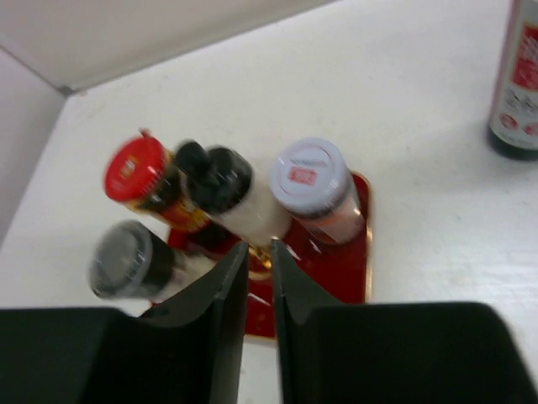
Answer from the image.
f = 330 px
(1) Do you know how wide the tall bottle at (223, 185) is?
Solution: Just about 5.3 centimeters.
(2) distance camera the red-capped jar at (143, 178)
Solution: The depth is 27.2 centimeters.
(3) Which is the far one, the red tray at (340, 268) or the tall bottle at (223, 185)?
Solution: Looks like the red tray.
